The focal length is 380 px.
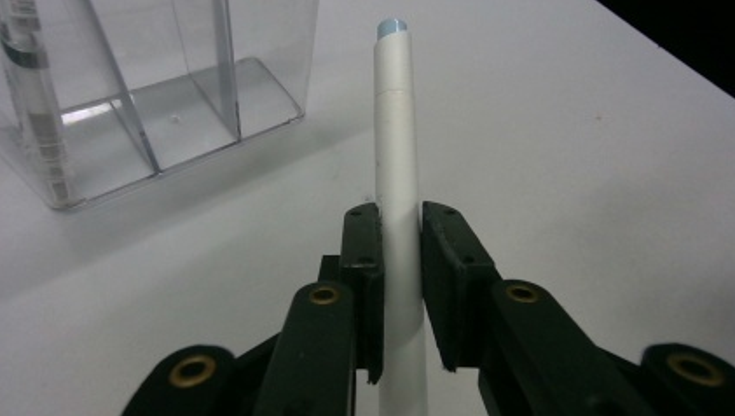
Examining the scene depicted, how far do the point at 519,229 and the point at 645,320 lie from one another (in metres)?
0.075

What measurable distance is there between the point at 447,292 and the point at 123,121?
0.184 m

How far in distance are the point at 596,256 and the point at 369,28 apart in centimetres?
21.1

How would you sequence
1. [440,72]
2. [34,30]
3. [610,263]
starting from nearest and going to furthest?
[34,30]
[610,263]
[440,72]

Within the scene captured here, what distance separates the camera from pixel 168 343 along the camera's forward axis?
0.141m

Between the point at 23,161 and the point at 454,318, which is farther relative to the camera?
the point at 23,161

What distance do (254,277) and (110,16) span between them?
0.339 ft

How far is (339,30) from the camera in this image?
0.267 metres

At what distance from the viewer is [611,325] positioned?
0.184 meters

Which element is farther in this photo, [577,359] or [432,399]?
[432,399]

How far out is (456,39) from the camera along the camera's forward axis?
0.291 m

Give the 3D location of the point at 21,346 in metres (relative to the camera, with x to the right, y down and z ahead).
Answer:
(-0.120, 0.048, 0.131)

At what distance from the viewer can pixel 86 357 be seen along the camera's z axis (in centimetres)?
13.3

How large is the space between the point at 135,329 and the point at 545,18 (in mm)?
382

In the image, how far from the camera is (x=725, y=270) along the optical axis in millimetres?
220

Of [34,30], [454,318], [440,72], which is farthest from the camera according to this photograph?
[440,72]

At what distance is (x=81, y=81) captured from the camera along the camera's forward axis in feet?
0.399

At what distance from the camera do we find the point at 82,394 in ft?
0.418

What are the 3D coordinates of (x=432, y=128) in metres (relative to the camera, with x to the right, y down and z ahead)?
(0.040, -0.049, 0.232)

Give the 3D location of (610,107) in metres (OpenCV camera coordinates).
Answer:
(0.184, -0.076, 0.285)

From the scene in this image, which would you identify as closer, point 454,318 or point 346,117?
point 454,318

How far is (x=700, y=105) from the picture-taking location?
0.312 meters

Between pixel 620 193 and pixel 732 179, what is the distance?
0.106m
